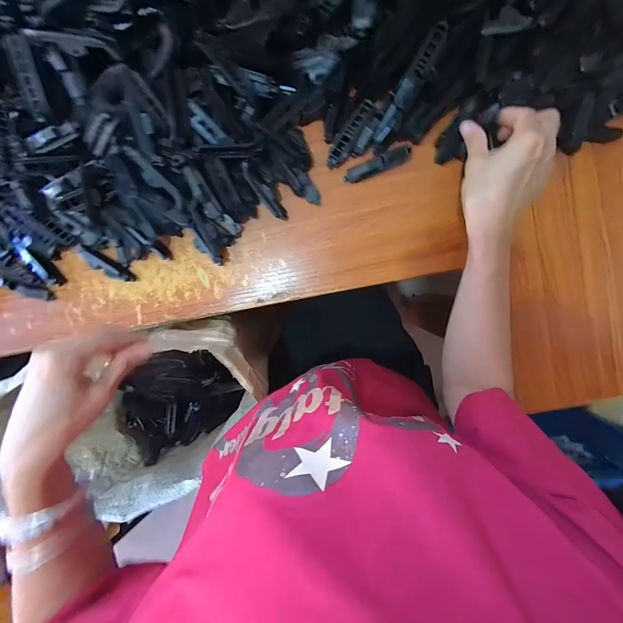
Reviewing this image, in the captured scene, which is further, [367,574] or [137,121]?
[137,121]

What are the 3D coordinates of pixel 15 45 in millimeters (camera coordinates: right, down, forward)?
(-270, -243, 258)

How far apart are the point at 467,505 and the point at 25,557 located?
0.34 metres

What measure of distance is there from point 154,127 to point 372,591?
0.41m

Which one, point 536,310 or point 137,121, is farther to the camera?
point 536,310

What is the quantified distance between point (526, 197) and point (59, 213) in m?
0.52

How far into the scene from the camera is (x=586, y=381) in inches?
14.03

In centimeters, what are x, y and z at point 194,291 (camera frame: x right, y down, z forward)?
(-15.5, -2.7, 37.6)

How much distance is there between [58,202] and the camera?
33.3 cm

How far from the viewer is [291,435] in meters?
0.22

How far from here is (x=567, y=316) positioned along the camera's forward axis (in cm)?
35.5

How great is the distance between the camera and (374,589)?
0.12m

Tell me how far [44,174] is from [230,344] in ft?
0.96

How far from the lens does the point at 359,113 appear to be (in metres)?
0.33

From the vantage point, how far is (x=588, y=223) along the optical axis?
34.0 cm

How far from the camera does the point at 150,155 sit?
0.999 feet

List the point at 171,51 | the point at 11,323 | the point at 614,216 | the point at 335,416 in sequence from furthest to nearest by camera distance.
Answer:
the point at 11,323 > the point at 614,216 > the point at 171,51 > the point at 335,416

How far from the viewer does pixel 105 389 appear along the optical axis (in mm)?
242

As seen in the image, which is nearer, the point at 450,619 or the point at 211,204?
the point at 450,619

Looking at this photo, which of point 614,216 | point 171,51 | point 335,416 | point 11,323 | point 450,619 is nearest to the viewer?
point 450,619

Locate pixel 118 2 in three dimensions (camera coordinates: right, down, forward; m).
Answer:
(-0.173, -0.278, 0.254)

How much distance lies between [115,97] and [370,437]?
1.338 ft

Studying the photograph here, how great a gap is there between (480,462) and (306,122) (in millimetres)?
373
